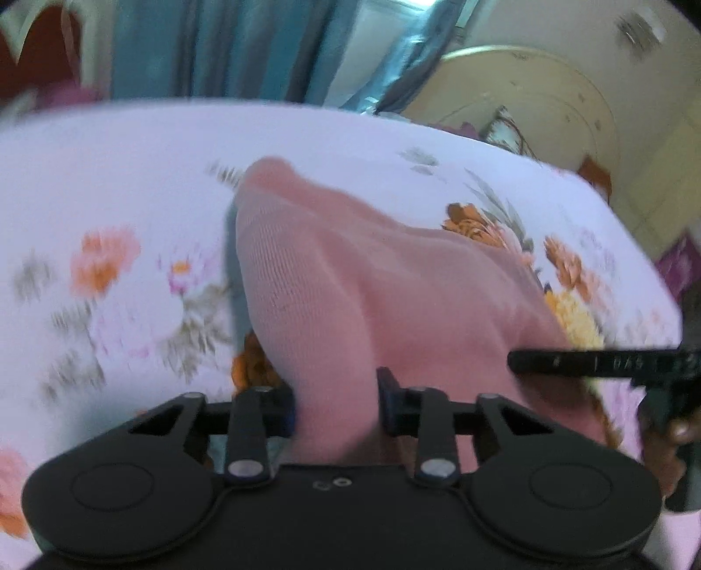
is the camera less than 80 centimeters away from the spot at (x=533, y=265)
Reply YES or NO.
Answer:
YES
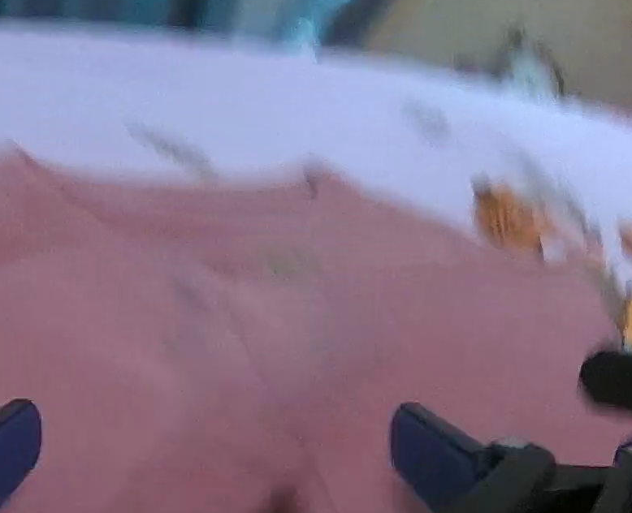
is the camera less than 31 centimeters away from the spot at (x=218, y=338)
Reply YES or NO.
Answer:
YES
